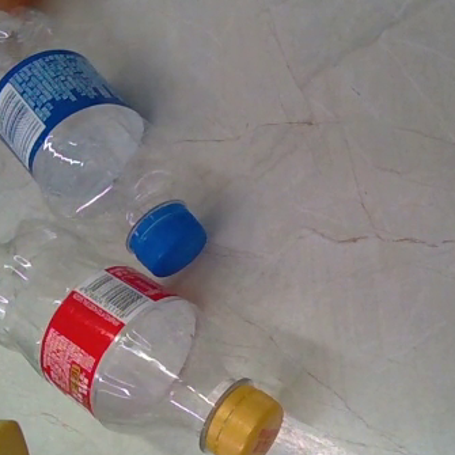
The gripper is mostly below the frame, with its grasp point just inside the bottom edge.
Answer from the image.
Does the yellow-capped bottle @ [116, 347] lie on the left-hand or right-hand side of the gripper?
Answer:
Looks like left.
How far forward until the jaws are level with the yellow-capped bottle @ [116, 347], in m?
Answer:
Approximately 0.099 m.
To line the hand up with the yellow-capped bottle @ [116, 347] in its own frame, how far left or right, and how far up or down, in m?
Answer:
Shift 0.062 m to the left and 0.053 m down.
